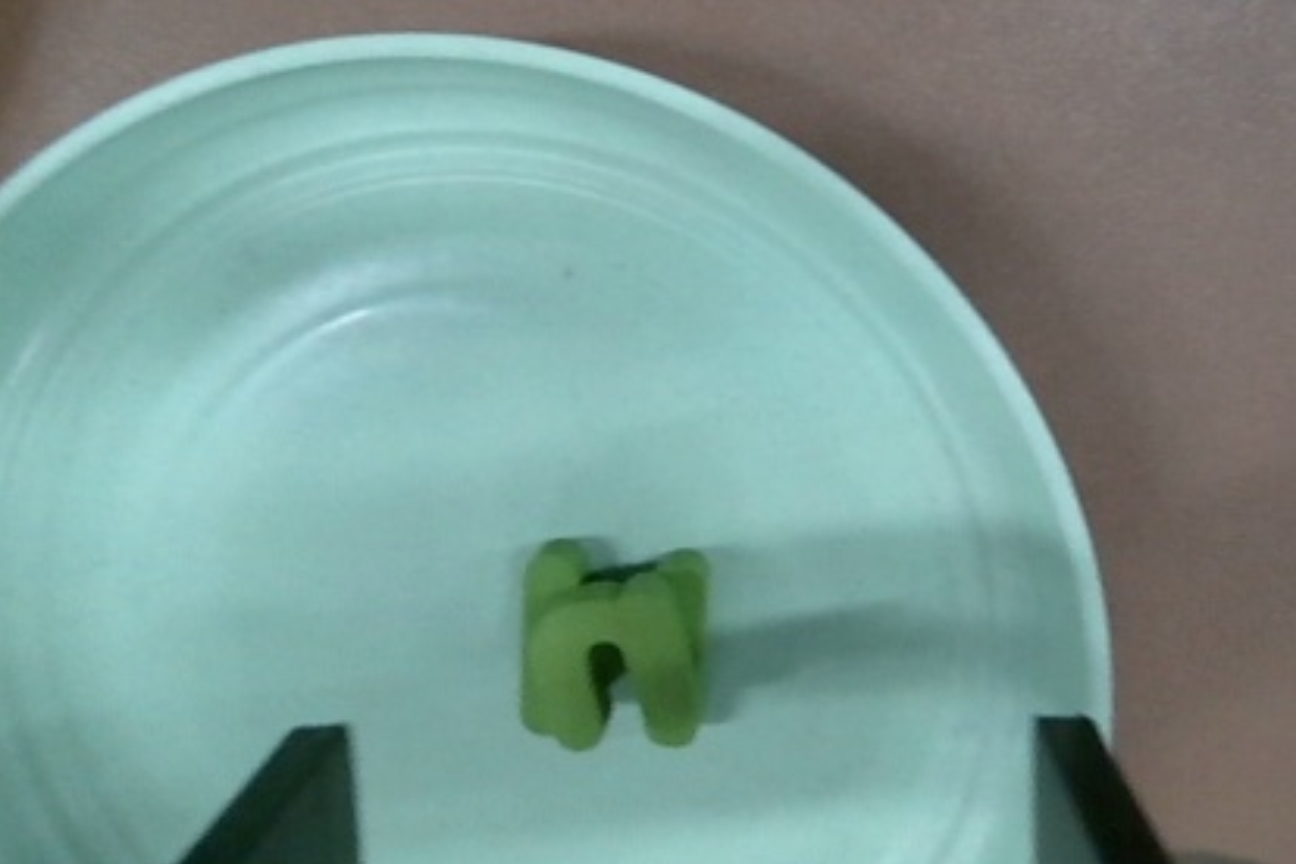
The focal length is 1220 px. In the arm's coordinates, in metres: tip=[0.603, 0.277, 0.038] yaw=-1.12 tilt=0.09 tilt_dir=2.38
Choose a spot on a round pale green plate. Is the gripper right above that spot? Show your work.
Round pale green plate: pixel (223, 424)
Spot straight below the gripper: (729, 626)
Gap right in the picture ≈ -0.084 m
Gap up in the picture ≈ 0.034 m
Picture right, in the arm's axes = (cos(yaw), sin(yaw)) = (cos(-1.12), sin(-1.12)) = (0.436, -0.900)
Picture up, in the arm's axes = (-sin(yaw), cos(yaw)) = (0.900, 0.436)
Move = gap right × picture right + gap up × picture up = -0.084 × (0.436, -0.900) + 0.034 × (0.900, 0.436) = (-0.006, 0.090) m
Goal = tip + move = (0.603, 0.277) + (-0.006, 0.090) = (0.597, 0.367) m
Distance to move = √((-0.006)² + 0.090²) = 0.090 m
Lined up (within 0.02 m)? 0.090 ≥ 0.02, so no
